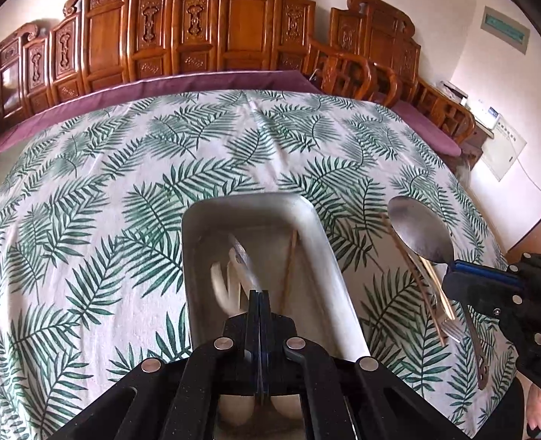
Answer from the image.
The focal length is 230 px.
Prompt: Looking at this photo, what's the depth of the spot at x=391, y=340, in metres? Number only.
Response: 0.199

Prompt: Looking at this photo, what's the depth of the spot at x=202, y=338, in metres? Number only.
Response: 0.172

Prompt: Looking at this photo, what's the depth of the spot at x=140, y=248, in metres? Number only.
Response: 0.221

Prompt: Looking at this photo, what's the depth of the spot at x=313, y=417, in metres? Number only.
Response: 0.045

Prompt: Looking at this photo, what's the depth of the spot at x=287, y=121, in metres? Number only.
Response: 0.435

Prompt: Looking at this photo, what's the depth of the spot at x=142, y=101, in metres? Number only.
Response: 0.438

